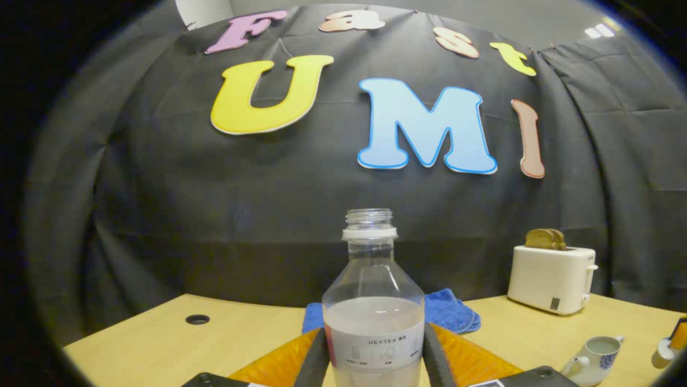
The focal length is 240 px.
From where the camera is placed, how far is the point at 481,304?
0.440 m

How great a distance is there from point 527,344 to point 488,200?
1.361ft

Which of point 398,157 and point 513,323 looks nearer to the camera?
point 513,323

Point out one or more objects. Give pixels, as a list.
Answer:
- water bottle [374, 339]

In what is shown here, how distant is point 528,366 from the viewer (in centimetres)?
15.8

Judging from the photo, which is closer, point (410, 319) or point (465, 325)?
point (410, 319)

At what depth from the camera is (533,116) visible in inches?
23.64

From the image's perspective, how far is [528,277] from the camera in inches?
15.51

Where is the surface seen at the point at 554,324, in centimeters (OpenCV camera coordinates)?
(41.3, 27.6, 24.7)

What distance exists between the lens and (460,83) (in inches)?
23.83

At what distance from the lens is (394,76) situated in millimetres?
594

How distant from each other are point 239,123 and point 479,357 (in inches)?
25.57

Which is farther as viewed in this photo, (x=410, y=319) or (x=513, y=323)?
(x=513, y=323)

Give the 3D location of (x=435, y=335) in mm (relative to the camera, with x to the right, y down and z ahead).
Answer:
(51, 89, 101)

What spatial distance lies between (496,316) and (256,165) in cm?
66.7

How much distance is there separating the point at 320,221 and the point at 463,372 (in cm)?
45.9

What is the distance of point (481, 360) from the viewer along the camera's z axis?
6.6 cm

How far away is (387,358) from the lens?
0.284 ft
